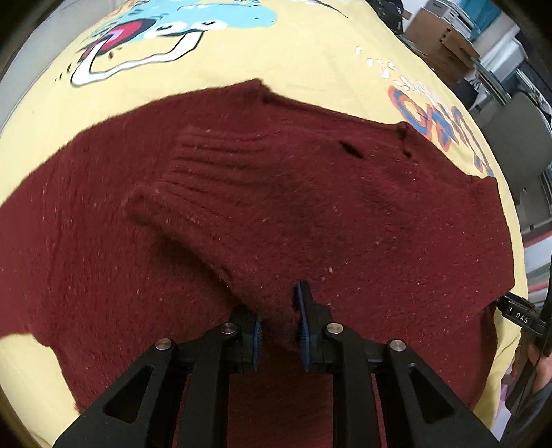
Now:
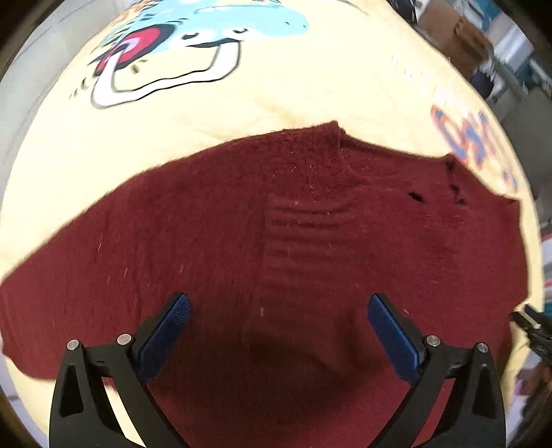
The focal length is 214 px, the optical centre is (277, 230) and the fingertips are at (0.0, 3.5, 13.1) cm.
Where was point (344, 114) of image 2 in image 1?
[279, 81]
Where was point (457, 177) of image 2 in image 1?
[410, 144]
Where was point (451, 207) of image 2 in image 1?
[399, 165]
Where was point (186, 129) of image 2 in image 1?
[133, 97]
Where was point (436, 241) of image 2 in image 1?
[375, 191]
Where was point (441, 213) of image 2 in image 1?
[384, 168]
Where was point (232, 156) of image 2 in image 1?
[155, 111]
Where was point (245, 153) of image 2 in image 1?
[166, 108]
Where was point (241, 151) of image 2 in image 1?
[164, 106]
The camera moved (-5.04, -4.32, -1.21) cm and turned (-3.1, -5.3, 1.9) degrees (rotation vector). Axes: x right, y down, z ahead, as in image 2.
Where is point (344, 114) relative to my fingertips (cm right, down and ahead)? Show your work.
Match in image 1: (279, 81)
Lens distortion: too large to triangulate
Estimated depth ≈ 17.7 cm
Right of the camera ≈ 6.4 cm
Down from the camera ≈ -11.2 cm
Offset = (right, down, depth) - fingertips = (6.4, -11.2, 17.7) - (0.0, 3.5, 13.1) = (6.4, -14.7, 4.6) cm
Between the fingers? no
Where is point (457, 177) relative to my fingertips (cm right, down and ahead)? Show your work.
Match in image 1: (410, 144)
Lens distortion: too large to triangulate
Estimated depth ≈ 17.0 cm
Right of the camera ≈ 20.2 cm
Down from the camera ≈ -5.9 cm
Offset = (right, down, depth) - fingertips = (20.2, -5.9, 17.0) - (0.0, 3.5, 13.1) = (20.2, -9.4, 3.9) cm
Between the fingers? no
